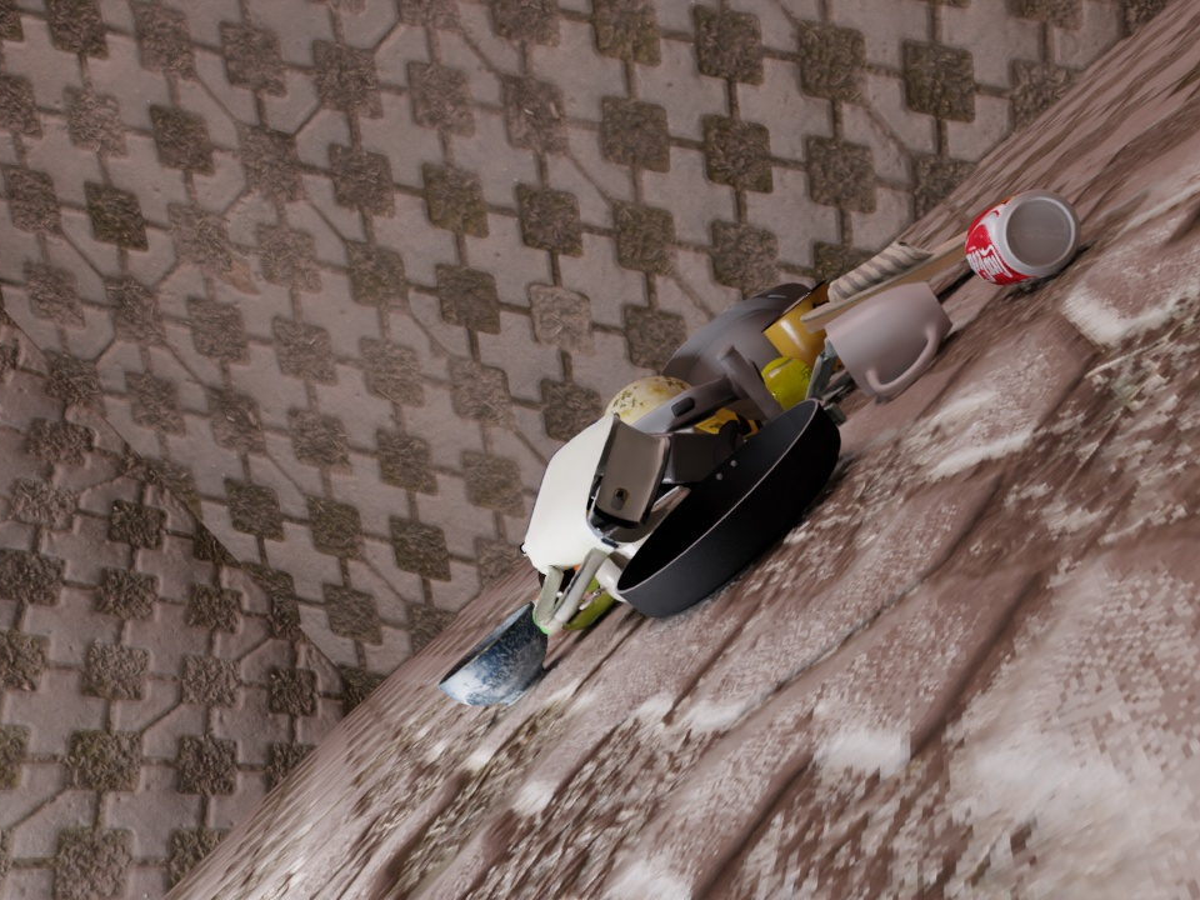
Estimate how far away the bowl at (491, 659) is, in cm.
106.5
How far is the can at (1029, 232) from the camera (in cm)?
87.5
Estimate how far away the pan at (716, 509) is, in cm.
92.1
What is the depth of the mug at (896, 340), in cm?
94.2
